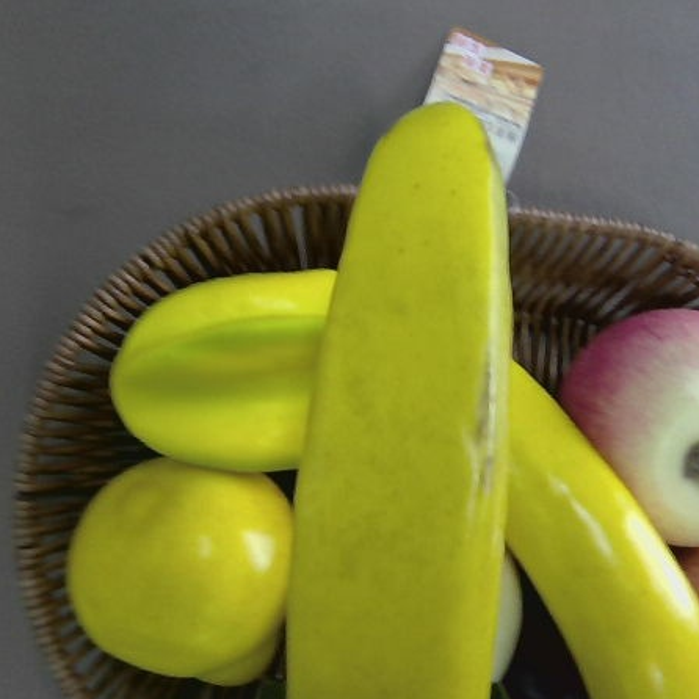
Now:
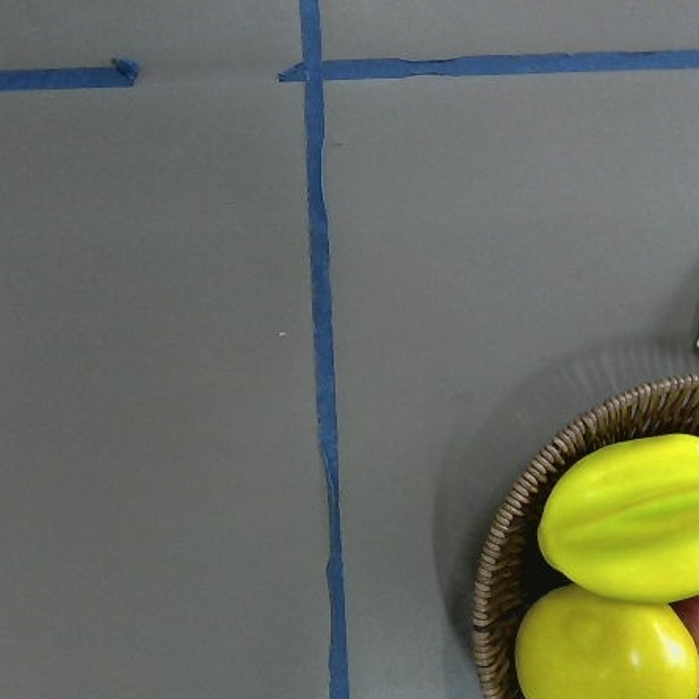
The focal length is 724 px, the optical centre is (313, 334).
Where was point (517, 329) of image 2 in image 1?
[166, 133]
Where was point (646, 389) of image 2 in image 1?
[274, 196]
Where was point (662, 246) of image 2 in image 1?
[366, 51]
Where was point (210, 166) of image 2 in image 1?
out of view
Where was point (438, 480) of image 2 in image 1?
[40, 316]
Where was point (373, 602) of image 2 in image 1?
out of view
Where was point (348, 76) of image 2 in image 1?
out of view
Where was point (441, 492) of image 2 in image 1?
[43, 333]
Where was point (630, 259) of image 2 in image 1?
[324, 62]
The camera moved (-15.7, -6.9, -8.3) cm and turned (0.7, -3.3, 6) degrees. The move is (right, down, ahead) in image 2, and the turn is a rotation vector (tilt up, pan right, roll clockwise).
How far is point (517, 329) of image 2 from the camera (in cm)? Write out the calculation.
In image 1: (166, 133)
Lens distortion: small
With the camera's turn undone = (166, 133) rotated by (-0.7, 3.3, -6) degrees = (190, 159)
Parallax in x = 190 - 517 = -327 px
Pixels from centre = 190 - 313 = -123 px
Depth = (focal length · move right - pixels from centre · move ahead) / parallax = (724 · (-15.7) - (-123) · (-8.3)) / (-327) = (-11366.8 - 1020.9) / (-327) = -12387.7 / (-327) = 37.9 cm
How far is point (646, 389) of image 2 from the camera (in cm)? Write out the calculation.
In image 1: (274, 196)
Lens distortion: small
With the camera's turn undone = (274, 196) rotated by (-0.7, 3.3, -6) degrees = (302, 208)
Parallax in x = 302 - 646 = -344 px
Pixels from centre = 302 - 313 = -11 px
Depth = (focal length · move right - pixels from centre · move ahead) / parallax = (724 · (-15.7) - (-11) · (-8.3)) / (-344) = (-11366.8 - 91.3) / (-344) = -11458.1 / (-344) = 33.3 cm
